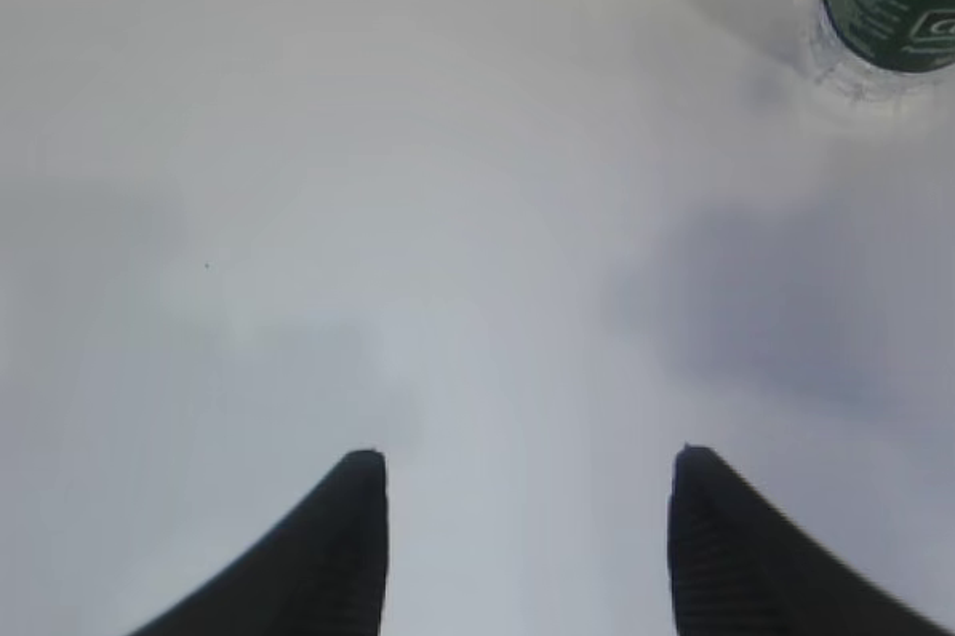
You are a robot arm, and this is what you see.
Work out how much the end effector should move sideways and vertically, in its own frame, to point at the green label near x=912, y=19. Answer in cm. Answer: You'd move 12.7 cm to the right and 6.5 cm up.
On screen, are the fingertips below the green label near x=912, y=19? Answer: Yes.
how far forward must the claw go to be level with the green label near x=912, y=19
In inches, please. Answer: Approximately 6.8 in.
